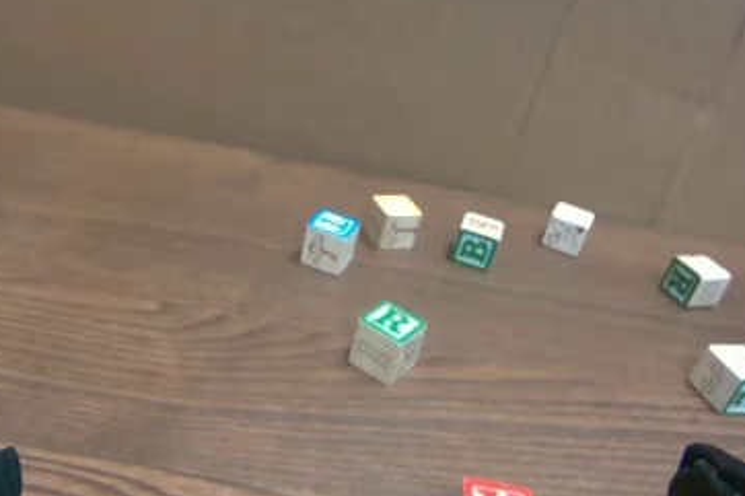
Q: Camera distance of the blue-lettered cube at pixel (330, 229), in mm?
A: It's about 450 millimetres away.
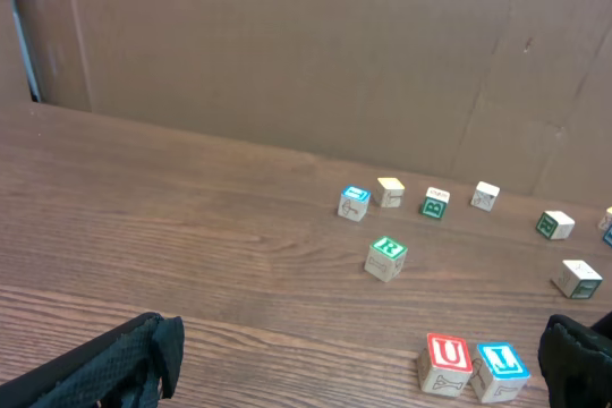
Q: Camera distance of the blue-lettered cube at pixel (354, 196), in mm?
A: It's about 450 millimetres away.
